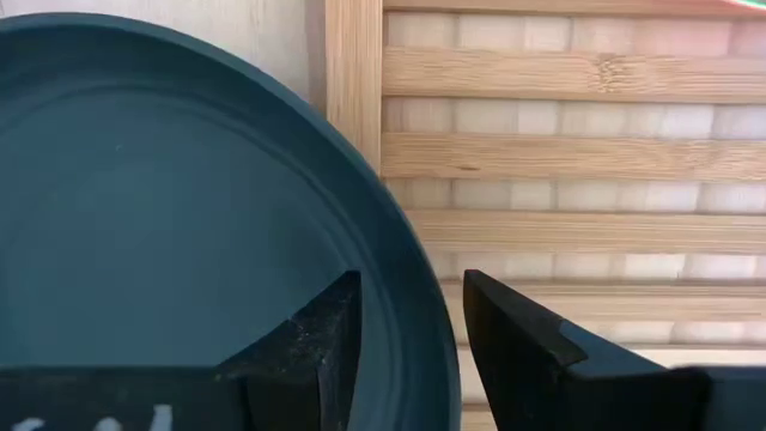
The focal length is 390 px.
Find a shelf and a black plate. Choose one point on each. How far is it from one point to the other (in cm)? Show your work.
Shelf: at (575, 156), depth ≈ 13.5 cm
Black plate: at (180, 228), depth ≈ 13.1 cm
Difference in the image plane ≈ 13.8 cm
Depth difference = 13.5 − 13.1 = 0.4 cm
Total distance = √(difference in the image plane² + depth difference²) = √(13.8² + 0.4²) = 13.8 cm
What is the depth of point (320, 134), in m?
0.114
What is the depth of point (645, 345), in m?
0.151
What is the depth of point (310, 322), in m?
0.073
